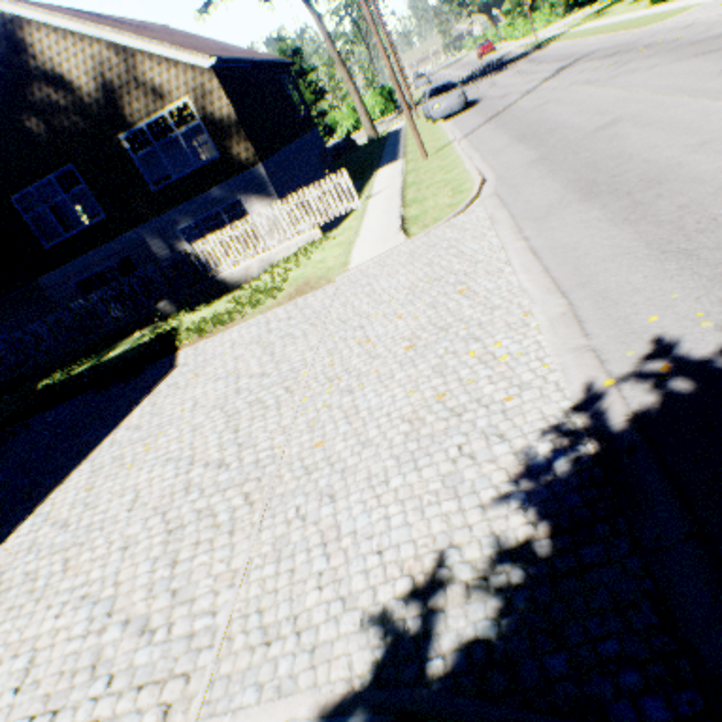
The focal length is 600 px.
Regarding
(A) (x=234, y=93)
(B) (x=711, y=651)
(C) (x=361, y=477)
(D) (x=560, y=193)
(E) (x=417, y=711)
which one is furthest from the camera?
(A) (x=234, y=93)

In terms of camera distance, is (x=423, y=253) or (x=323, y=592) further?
(x=423, y=253)

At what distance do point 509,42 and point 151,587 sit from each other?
87.4 meters

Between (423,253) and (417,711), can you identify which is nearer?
(417,711)

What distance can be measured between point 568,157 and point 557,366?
873 cm

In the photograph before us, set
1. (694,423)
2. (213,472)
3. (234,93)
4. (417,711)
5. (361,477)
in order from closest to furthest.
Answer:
(417,711)
(694,423)
(361,477)
(213,472)
(234,93)

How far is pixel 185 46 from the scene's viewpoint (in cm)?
2178

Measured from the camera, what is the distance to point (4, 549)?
27.2ft

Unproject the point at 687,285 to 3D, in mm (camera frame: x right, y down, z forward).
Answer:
(3302, -746, 6085)

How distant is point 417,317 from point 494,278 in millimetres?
1253

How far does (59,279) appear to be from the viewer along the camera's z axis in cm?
2406

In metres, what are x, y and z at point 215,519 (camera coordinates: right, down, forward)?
(-1.53, 1.69, 6.34)

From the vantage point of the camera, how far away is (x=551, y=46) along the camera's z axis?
140 ft

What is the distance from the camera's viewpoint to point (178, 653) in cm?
472

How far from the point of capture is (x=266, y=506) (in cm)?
610

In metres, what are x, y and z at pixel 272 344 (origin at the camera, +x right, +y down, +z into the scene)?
(-1.59, -0.28, 11.03)

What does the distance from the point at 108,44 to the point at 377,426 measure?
776 inches

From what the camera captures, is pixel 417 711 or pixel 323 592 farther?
pixel 323 592

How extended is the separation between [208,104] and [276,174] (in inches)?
131

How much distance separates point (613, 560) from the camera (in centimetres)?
360

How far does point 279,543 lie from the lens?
538cm

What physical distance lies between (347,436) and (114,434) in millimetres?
5882

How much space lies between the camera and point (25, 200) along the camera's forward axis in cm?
2508
